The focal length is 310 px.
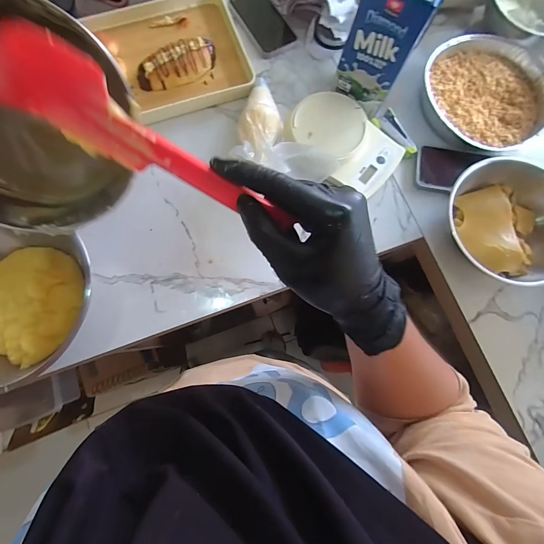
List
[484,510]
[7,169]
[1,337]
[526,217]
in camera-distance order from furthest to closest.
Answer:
1. [526,217]
2. [1,337]
3. [7,169]
4. [484,510]

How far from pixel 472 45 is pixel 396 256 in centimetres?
40.5

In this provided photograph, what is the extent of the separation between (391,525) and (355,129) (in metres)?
0.502

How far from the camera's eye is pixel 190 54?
0.511 meters

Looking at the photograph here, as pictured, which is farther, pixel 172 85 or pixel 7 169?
pixel 172 85

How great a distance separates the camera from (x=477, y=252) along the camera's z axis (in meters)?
0.470

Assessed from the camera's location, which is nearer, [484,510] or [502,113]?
[484,510]

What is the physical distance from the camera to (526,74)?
0.579m

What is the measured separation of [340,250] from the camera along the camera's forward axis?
0.620 feet

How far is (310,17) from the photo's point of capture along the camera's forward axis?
563 millimetres

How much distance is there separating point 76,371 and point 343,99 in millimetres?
884

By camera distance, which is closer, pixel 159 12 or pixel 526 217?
pixel 526 217

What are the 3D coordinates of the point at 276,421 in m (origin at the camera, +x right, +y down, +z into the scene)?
(0.002, 0.092, 0.195)

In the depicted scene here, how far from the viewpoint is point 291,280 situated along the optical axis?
20.1 cm

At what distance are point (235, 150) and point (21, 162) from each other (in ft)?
0.882

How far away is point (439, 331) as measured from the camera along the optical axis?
2.594 ft

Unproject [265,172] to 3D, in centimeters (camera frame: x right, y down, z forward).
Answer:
(-0.5, -6.1, 18.4)

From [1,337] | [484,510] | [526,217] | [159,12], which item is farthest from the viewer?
[159,12]

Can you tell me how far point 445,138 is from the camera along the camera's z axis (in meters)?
0.552

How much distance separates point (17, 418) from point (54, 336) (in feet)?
2.281

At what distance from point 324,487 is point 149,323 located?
370 mm

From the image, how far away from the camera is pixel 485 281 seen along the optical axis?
51.2cm

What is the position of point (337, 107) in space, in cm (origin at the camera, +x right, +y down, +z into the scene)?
(10.5, -27.4, 51.3)
